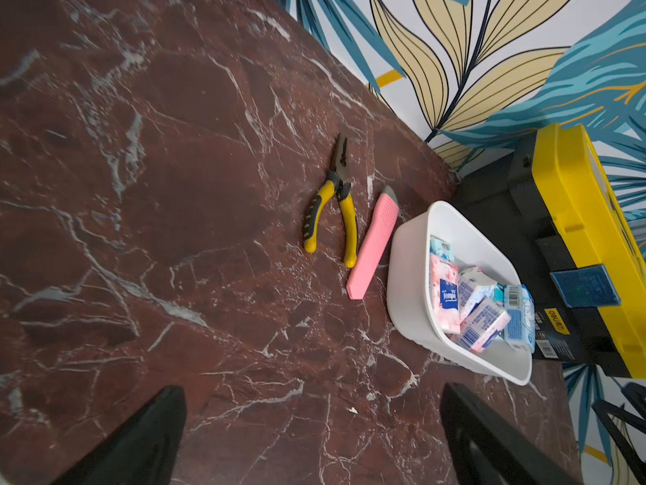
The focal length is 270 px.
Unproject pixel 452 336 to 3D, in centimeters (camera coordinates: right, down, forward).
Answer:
(15.9, 10.9, 34.1)

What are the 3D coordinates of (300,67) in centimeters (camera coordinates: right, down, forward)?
(-2.9, -20.3, 33.5)

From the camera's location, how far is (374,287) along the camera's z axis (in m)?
0.322

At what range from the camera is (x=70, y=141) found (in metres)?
0.175

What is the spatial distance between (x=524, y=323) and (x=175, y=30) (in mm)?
500

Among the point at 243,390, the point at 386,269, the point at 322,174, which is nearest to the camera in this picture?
the point at 243,390

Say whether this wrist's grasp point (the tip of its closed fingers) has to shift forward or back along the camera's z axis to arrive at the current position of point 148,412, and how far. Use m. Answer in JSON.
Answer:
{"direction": "back", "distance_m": 0.020}

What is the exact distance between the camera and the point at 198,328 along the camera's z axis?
0.645ft

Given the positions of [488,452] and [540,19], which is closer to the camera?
[488,452]

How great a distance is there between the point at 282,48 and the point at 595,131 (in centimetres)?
54.2

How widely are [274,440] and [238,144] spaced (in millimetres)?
240

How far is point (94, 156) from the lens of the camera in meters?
0.182

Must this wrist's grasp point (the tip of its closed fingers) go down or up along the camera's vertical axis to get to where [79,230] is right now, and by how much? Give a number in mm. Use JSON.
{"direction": "up", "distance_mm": 57}

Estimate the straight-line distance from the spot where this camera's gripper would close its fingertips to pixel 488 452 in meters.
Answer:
0.052

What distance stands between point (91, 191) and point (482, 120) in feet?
1.840

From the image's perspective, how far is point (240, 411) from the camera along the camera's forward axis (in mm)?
201

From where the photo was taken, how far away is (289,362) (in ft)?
0.768

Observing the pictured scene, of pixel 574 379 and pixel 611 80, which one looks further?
pixel 574 379

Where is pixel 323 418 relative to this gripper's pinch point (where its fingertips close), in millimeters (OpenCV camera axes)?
(3, 96, 146)

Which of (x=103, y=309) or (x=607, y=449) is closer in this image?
(x=103, y=309)

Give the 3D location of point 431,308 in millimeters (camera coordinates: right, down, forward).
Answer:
(105, 60, 270)

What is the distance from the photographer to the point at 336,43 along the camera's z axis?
401 millimetres

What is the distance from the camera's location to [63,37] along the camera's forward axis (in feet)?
0.613

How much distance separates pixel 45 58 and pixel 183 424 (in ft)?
0.791

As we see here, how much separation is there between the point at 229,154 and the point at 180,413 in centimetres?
20.6

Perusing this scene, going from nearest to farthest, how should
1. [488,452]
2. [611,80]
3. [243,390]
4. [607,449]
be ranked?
[488,452] < [243,390] < [611,80] < [607,449]

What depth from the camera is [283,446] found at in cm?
21.5
